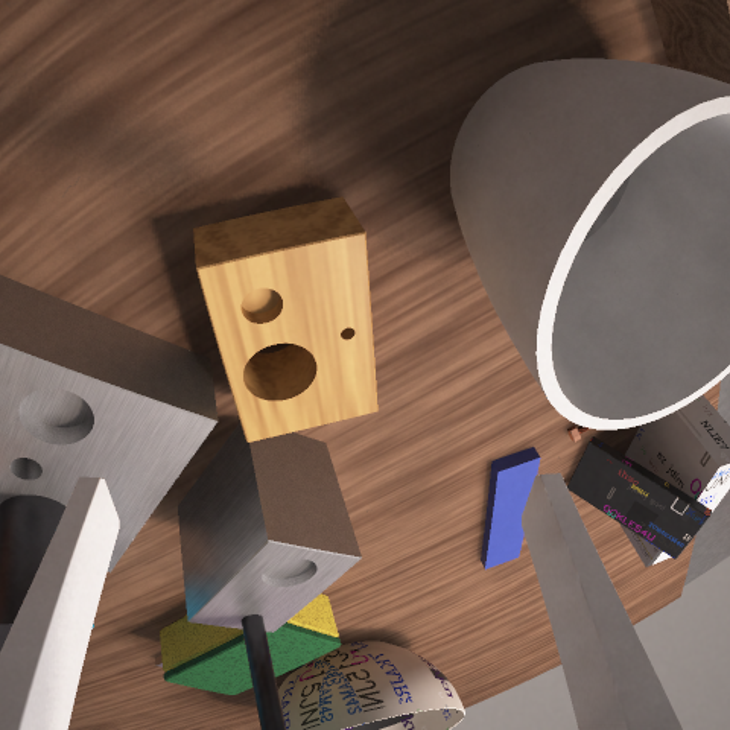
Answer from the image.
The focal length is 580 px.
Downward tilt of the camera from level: 47 degrees
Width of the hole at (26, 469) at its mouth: 1.3 cm
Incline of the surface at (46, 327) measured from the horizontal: 90 degrees
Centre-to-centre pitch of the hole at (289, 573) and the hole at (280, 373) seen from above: 7.3 cm
